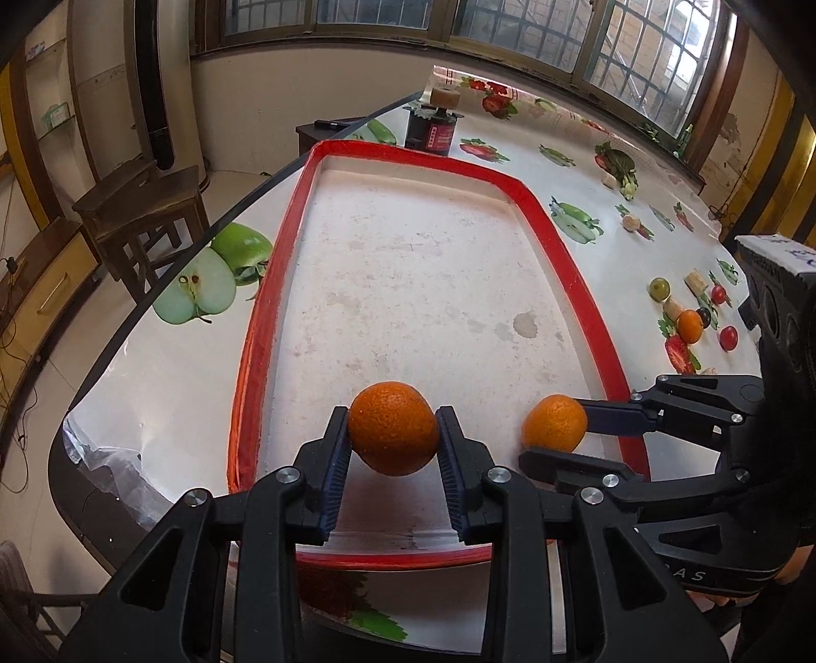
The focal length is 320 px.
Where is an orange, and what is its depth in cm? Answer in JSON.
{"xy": [392, 424], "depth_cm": 9.9}
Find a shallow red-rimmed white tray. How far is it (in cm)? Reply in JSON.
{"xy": [429, 272], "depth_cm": 20.8}
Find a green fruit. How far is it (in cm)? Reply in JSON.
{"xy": [245, 249], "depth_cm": 19.2}
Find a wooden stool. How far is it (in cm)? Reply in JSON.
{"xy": [148, 208], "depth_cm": 67.7}
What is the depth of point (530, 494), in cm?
6.7
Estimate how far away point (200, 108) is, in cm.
126.1
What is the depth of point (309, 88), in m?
1.156
